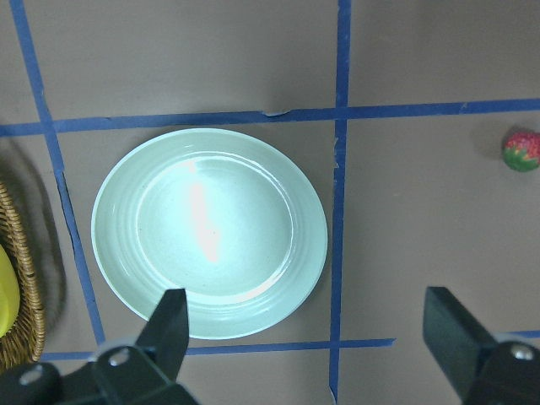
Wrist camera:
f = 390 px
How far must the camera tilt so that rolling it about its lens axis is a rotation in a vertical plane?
68 degrees
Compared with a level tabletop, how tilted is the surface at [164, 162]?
23 degrees
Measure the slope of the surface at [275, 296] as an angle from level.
30 degrees
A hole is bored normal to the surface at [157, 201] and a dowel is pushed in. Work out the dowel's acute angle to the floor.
88 degrees
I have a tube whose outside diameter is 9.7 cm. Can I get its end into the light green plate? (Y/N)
Y
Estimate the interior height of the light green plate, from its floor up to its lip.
2.0 cm
